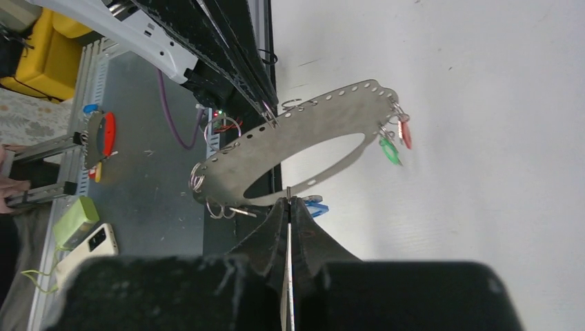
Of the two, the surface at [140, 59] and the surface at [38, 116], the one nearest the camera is the surface at [140, 59].
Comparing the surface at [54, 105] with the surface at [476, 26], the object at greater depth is the surface at [54, 105].
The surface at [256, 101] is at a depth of 16.9 centimeters.
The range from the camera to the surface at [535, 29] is 38.8 centimeters.
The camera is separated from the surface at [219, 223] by 50.3 centimeters.
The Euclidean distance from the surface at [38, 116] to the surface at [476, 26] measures 251.8 centimeters.
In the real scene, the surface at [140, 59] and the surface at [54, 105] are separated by 188.1 centimeters, point to point.
